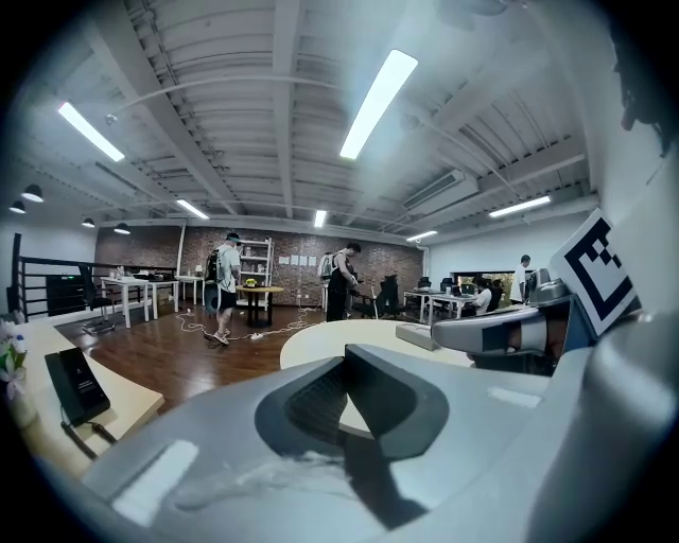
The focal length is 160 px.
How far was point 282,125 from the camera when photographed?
1.33 metres

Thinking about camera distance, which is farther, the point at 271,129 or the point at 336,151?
the point at 336,151

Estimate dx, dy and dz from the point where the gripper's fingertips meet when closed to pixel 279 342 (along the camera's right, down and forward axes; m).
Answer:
(-0.931, 1.103, 2.075)

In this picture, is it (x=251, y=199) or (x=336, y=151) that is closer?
(x=336, y=151)

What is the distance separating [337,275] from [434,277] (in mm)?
4505

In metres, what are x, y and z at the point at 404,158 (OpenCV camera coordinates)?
(0.880, -1.478, 1.886)

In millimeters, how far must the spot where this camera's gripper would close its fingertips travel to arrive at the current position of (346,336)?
798

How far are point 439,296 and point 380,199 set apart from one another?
249.9 centimetres

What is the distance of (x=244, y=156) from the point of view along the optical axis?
2098 mm

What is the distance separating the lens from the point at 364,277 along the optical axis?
5.06 m

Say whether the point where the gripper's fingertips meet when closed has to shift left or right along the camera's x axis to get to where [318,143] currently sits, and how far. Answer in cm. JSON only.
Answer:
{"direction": "left", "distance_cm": 32.2}

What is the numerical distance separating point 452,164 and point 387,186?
1.12m

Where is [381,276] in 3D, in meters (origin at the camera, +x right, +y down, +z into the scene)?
(1.345, 0.365, 5.221)

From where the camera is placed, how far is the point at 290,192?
2.88 m

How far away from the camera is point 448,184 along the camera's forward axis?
2.11 m

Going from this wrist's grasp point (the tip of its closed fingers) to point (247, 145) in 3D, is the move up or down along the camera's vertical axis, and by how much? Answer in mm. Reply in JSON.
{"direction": "up", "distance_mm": 1853}

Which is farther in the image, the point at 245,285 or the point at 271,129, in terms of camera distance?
the point at 245,285

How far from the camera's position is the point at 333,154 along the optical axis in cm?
216.8

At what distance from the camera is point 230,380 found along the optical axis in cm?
114.4

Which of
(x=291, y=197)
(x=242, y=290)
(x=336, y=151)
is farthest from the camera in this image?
(x=291, y=197)

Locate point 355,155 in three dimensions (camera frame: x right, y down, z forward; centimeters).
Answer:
(15.7, -115.7, 148.6)

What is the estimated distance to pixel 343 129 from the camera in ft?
5.50

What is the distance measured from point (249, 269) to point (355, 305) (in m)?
3.17

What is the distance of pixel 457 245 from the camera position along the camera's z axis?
4.46 metres

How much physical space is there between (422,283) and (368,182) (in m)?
3.40

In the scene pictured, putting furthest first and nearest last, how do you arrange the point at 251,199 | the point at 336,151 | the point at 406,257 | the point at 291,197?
the point at 406,257
the point at 251,199
the point at 291,197
the point at 336,151

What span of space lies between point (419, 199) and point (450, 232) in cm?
236.9
